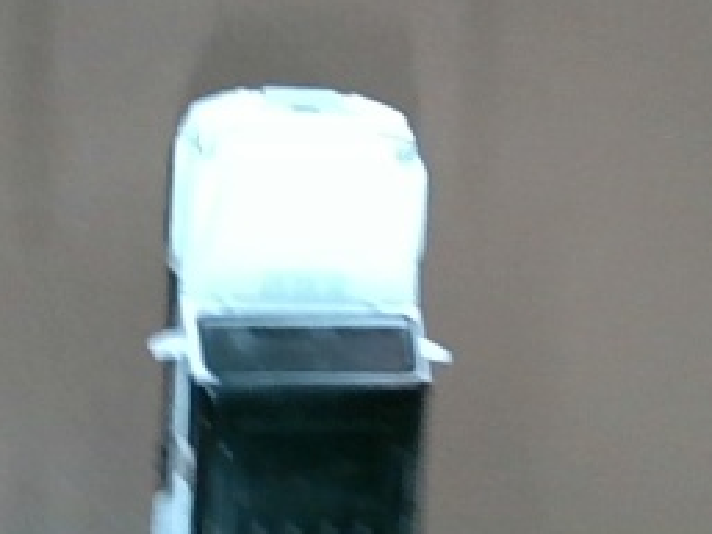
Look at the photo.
Pixel (29, 316) sits 229 mm from the camera.
Pixel (114, 208) sits 229 mm from the camera.
Pixel (516, 527) sits 261 mm from the camera.
Pixel (236, 123) sits 206 mm from the camera.
Pixel (264, 242) sits 207 mm from the camera.
Pixel (322, 236) sits 209 mm from the camera.
Along the camera's viewing axis, pixel (494, 222) is 246 mm out.
